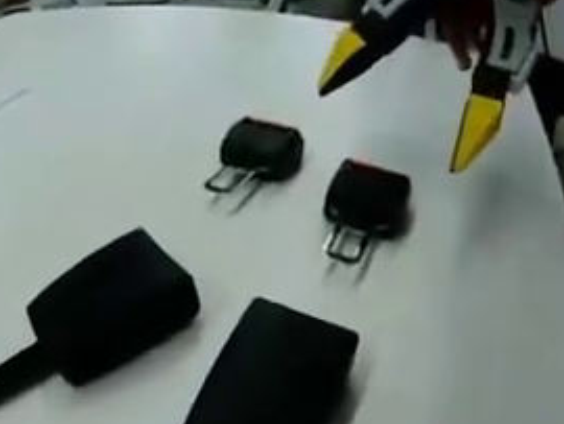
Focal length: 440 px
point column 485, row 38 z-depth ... 262mm
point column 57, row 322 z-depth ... 177mm
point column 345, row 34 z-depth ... 265mm
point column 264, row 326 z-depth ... 178mm
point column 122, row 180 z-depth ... 310mm
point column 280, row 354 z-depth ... 169mm
